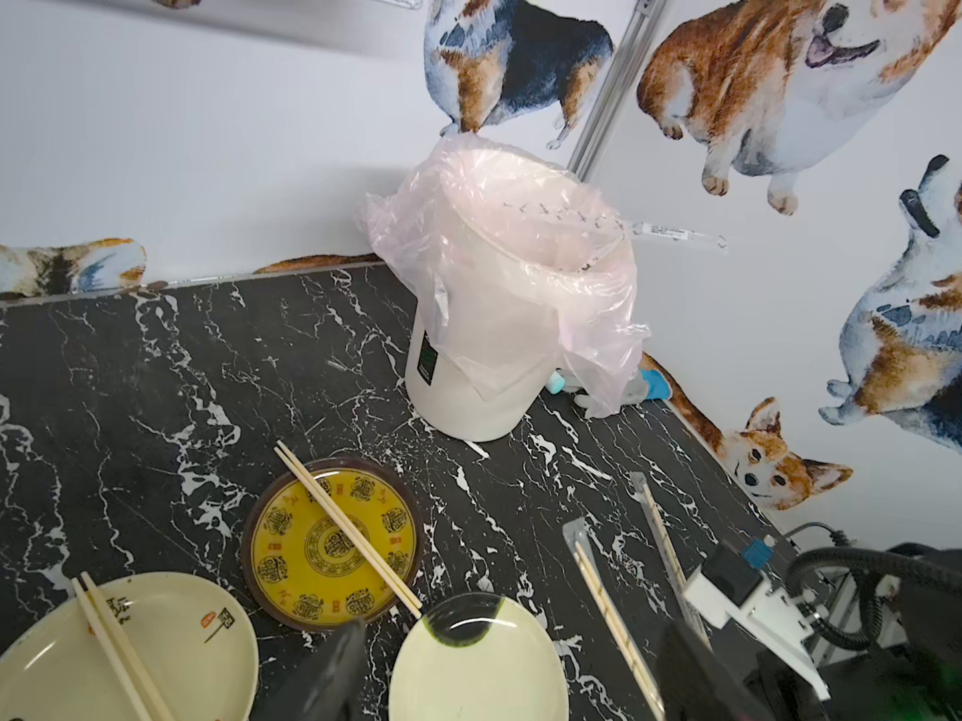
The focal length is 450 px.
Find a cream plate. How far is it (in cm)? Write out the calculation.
Position in the image: (478, 703)
Endpoints: (389, 697), (567, 697)
Size in the image = 567 - 389 = 178 px
Physical size ≈ 14.6 cm
Distance = focal length · physical size / size in the image = 450 · 14.6 / 178 = 36.9 cm
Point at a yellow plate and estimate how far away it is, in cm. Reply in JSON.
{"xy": [313, 580], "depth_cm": 37.2}
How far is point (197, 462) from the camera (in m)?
0.401
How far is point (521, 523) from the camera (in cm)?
48.3
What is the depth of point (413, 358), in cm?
49.7
